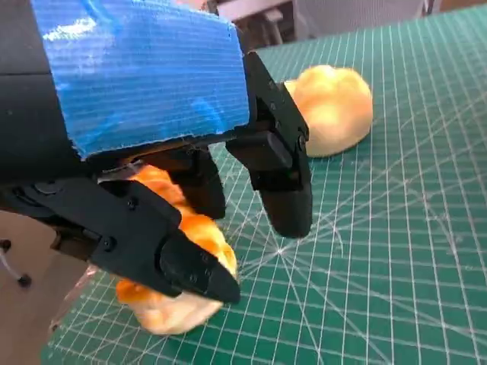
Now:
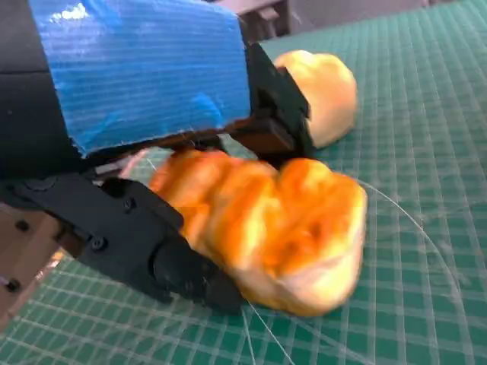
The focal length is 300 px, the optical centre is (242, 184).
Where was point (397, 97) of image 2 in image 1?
[402, 98]
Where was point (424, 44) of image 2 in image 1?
[424, 50]
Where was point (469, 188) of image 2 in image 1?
[463, 172]
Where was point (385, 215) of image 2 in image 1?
[394, 196]
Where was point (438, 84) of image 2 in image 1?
[438, 87]
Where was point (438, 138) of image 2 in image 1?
[438, 133]
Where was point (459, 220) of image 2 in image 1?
[456, 199]
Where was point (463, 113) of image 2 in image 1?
[459, 112]
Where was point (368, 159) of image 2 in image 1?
[378, 151]
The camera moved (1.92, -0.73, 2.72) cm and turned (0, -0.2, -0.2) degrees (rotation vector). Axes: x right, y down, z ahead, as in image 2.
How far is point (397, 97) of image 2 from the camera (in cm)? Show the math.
In image 1: (402, 98)
Lens distortion: small
Corrected for the turn = (402, 98) rotated by (0, 0.2, 0.2) degrees = (404, 98)
Disparity in x = 404 - 397 = 7 px, too small to triangulate
Depth by eye ≈ 19.9 cm
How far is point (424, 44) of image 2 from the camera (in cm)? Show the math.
In image 1: (424, 50)
Lens distortion: small
Corrected for the turn = (424, 50) rotated by (0, 0.2, 0.2) degrees = (426, 50)
Disparity in y = 50 - 44 = 6 px, too small to triangulate
Depth by eye ≈ 24.1 cm
